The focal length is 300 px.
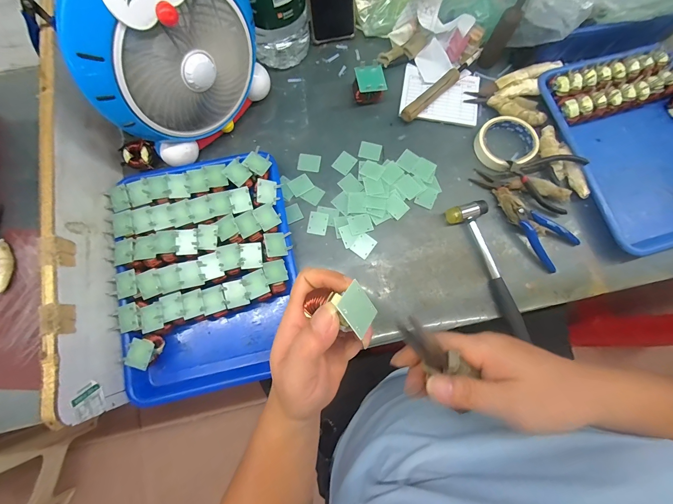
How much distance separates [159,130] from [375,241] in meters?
0.337

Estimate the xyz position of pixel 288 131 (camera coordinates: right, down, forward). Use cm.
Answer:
(-8.2, -20.7, 52.1)

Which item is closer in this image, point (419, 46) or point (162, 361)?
point (162, 361)

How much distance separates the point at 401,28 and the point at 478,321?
0.502 m

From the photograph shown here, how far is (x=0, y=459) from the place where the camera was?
0.824m

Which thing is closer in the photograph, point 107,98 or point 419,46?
point 107,98

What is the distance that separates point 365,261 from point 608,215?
0.374 m

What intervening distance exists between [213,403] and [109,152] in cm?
96.1

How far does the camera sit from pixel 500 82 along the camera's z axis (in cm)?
53.7

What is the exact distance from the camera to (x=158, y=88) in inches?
14.74

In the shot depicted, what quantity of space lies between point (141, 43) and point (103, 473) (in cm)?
141.0

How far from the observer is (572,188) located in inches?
19.27

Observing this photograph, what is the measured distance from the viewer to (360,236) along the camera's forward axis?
18.58 inches

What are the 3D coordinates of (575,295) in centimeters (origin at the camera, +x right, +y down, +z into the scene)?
(36.1, 6.6, 45.9)

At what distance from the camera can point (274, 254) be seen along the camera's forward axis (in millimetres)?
422

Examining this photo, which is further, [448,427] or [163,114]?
[163,114]

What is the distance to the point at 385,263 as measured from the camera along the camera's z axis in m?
0.467

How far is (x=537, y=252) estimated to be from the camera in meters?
0.463

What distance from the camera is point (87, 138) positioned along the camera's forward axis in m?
0.430

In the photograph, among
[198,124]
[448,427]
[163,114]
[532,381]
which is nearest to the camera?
[532,381]

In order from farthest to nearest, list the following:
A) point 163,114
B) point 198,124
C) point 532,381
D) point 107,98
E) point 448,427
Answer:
point 198,124
point 163,114
point 107,98
point 448,427
point 532,381

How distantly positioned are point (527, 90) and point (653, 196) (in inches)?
10.24

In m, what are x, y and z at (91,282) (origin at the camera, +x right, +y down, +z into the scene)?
(-0.310, 0.038, 0.385)
